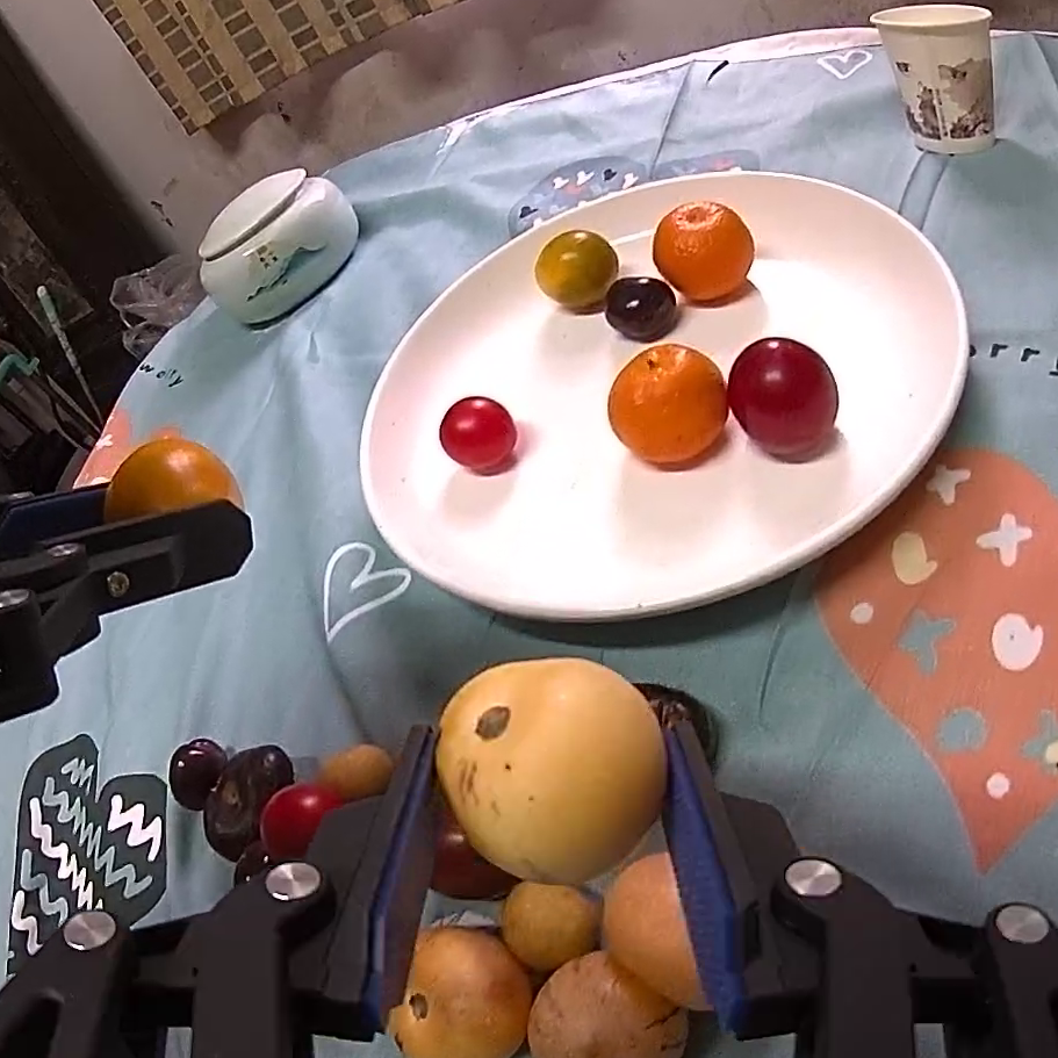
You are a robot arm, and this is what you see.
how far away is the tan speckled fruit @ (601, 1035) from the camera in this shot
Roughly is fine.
143 mm
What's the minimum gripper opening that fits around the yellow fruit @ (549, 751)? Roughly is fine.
35 mm
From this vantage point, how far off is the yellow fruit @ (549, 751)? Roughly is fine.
99 mm
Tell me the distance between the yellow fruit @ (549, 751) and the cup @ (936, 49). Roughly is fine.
390 mm
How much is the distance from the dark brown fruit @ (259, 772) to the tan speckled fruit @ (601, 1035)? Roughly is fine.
162 mm
